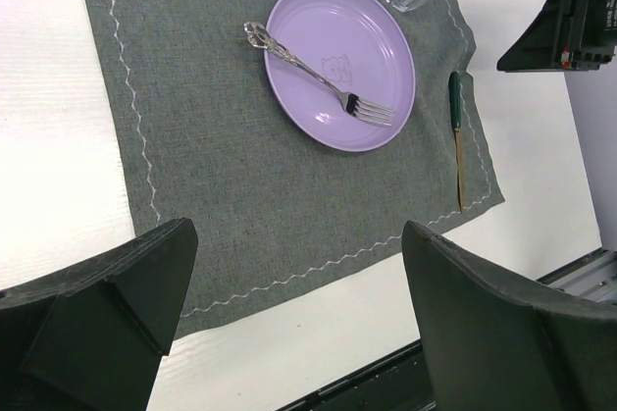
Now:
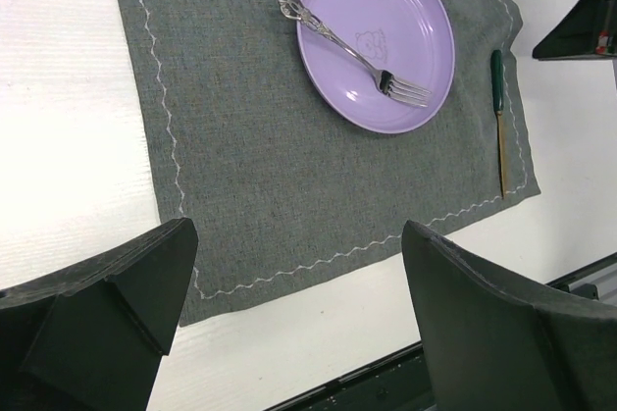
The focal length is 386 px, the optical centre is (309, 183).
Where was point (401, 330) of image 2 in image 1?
[378, 341]
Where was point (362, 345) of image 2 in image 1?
[339, 357]
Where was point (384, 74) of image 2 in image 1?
[350, 96]
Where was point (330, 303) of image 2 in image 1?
[306, 317]
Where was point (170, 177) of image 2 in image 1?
[145, 199]
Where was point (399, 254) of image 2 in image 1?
[373, 266]
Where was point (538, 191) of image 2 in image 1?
[502, 200]
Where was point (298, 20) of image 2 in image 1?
[265, 48]
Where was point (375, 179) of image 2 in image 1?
[345, 195]
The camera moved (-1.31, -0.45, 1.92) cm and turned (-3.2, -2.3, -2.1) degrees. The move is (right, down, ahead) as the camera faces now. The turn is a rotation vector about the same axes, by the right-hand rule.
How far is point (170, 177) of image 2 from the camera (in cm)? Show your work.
Same point in image 1: (145, 199)
Lens distortion: small
Without the rotation = (145, 199) rotated by (3.2, 2.3, 2.1) degrees = (163, 172)
Shift in x = 163 - 170 = -7 px, too small to triangulate
Depth by eye: about 32.9 cm
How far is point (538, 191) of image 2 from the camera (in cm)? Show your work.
Same point in image 1: (502, 200)
Lens distortion: small
Without the rotation = (502, 200) rotated by (3.2, 2.3, 2.1) degrees = (521, 186)
Shift in x = 521 - 538 = -17 px
Pixels from centre = 521 - 309 = 212 px
Depth = (focal length * move right - pixels from centre * move ahead) / shift = (386 * (-1.31) - 212 * 1.92) / (-17) = (-505.66 - 407.04) / (-17) = -912.7 / (-17) = 53.7 cm
